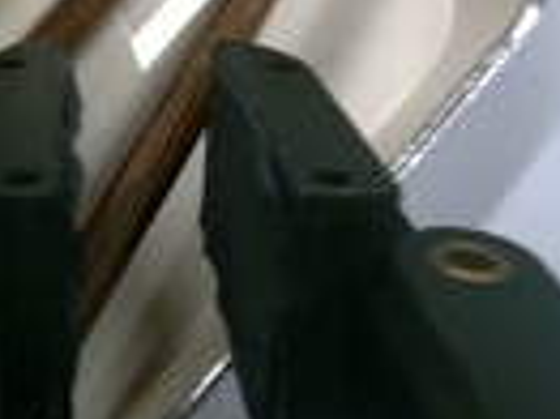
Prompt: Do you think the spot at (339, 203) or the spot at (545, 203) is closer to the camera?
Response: Looks like the spot at (339, 203).

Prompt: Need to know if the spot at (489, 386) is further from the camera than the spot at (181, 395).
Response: No.

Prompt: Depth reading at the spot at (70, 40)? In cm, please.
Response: Roughly 13 cm.

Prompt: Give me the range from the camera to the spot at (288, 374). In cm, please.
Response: Maybe 8 cm.

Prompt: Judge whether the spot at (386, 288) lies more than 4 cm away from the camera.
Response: Yes.

